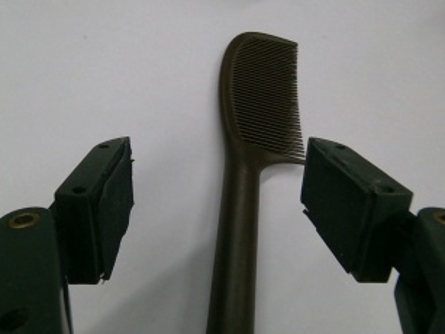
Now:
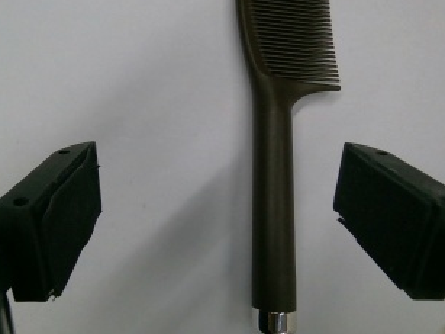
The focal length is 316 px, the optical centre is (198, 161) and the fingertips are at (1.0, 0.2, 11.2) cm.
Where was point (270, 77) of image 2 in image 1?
[242, 142]
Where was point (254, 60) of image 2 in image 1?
[229, 127]
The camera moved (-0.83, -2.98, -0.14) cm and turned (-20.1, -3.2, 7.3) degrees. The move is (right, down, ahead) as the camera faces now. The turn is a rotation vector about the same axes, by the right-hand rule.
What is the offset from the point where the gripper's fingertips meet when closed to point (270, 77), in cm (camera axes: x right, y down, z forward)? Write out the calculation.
In image 1: (242, 142)
Lens distortion: small
Without the rotation = (242, 142) rotated by (20.1, 3.2, -7.3) degrees = (255, 15)
Disparity in y = 15 - 77 = -62 px
Pixels from centre = 15 - 161 = -146 px
Depth = (focal length * move down - pixels from centre * move ahead) / disparity = (316 * (-2.98) - (-146) * (-0.14)) / (-62) = (-941.68 - 20.44) / (-62) = -962.12 / (-62) = 15.5 cm
Right of the camera = (x - centre x) * depth / focal length = (270 - 198) * 15.5 / 316 = 3.5 cm
Down from the camera = (y - centre y) * depth / focal length = (77 - 161) * 15.5 / 316 = -4.1 cm
Offset = (right, down, depth) - fingertips = (3.5, -4.1, 15.5) - (1.0, 0.2, 11.2) = (2.5, -4.3, 4.3) cm
Between the fingers? no
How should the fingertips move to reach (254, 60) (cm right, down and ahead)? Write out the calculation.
In image 1: (229, 127)
Lens distortion: small
Without the rotation = (229, 127) rotated by (20.1, 3.2, -7.3) degrees = (239, -1)
Disparity in y = -1 - 60 = -61 px
Pixels from centre = -1 - 161 = -162 px
Depth = (focal length * move down - pixels from centre * move ahead) / disparity = (316 * (-2.98) - (-162) * (-0.14)) / (-61) = (-941.68 - 22.68) / (-61) = -964.36 / (-61) = 15.8 cm
Right of the camera = (x - centre x) * depth / focal length = (254 - 198) * 15.8 / 316 = 2.8 cm
Down from the camera = (y - centre y) * depth / focal length = (60 - 161) * 15.8 / 316 = -5.1 cm
Offset = (right, down, depth) - fingertips = (2.8, -5.1, 15.8) - (1.0, 0.2, 11.2) = (1.8, -5.3, 4.6) cm
Between the fingers? no
